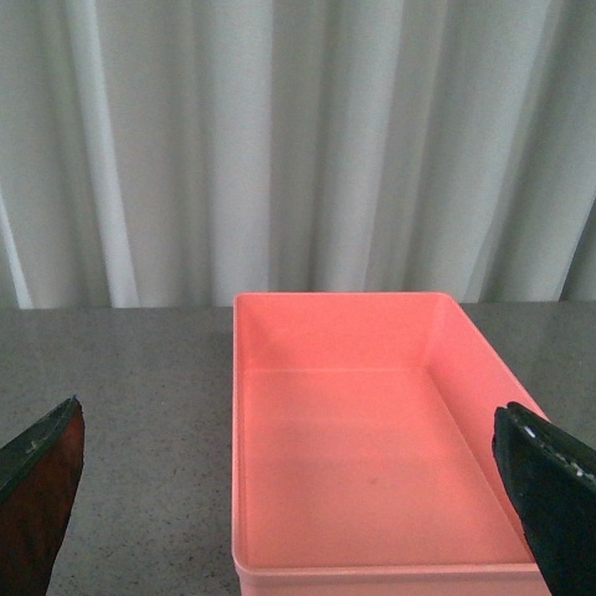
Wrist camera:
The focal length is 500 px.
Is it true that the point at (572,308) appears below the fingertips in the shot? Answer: No.
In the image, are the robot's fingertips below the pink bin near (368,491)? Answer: No.
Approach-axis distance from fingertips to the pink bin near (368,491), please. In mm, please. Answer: 220 mm in the pointing direction.
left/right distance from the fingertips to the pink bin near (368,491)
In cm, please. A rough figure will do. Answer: Should be 11 cm right.
